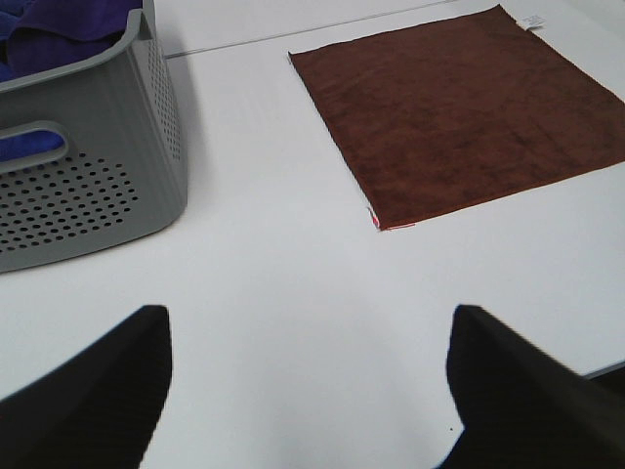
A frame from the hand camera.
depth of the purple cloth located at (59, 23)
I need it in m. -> approximately 0.49 m
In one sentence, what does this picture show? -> A dark brown cloth lies flat on a white table near a grey plastic basket holding blue and purple fabric, with dark gripper parts at the bottom edge.
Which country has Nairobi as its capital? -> Kenya
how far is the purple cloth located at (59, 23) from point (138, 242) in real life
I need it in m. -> approximately 0.24 m
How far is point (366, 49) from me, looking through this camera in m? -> approximately 0.67 m
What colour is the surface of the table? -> White
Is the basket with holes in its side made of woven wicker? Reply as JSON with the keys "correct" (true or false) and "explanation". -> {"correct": false, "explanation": "The basket looks like moulded plastic, not woven wicker."}
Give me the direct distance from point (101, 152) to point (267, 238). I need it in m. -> approximately 0.17 m
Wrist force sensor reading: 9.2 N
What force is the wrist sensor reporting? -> 9.2 N
